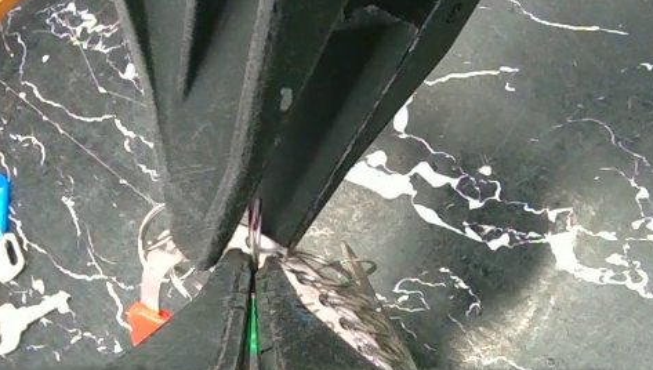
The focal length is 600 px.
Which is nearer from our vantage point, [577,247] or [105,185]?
[577,247]

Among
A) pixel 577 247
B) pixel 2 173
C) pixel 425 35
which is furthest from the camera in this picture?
pixel 2 173

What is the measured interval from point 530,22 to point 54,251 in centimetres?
24.8

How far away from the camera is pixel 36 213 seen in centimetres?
31.0

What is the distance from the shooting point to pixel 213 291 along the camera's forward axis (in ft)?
0.363

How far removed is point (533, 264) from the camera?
0.709 feet

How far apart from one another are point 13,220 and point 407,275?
0.731 feet

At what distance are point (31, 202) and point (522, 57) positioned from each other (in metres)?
0.258

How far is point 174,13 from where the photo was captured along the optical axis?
119 mm

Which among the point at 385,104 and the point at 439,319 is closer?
the point at 385,104

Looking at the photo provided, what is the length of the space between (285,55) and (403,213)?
14.4cm

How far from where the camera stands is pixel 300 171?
15.3cm

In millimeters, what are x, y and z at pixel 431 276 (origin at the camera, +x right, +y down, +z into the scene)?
(38, 34, 226)

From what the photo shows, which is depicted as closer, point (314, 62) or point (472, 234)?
point (314, 62)

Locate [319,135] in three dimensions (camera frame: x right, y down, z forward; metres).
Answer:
(-0.002, -0.012, 0.151)

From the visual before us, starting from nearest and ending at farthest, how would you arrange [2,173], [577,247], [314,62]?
[314,62], [577,247], [2,173]

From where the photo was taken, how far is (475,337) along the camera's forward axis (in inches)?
8.42

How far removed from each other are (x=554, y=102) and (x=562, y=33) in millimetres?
30

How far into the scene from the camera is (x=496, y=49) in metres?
0.250

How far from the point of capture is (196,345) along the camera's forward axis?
8.4 cm

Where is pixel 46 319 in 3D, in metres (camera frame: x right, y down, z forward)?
(-0.139, 0.067, 0.283)

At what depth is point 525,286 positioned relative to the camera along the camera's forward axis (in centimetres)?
21.4

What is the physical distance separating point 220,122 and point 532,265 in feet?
0.466
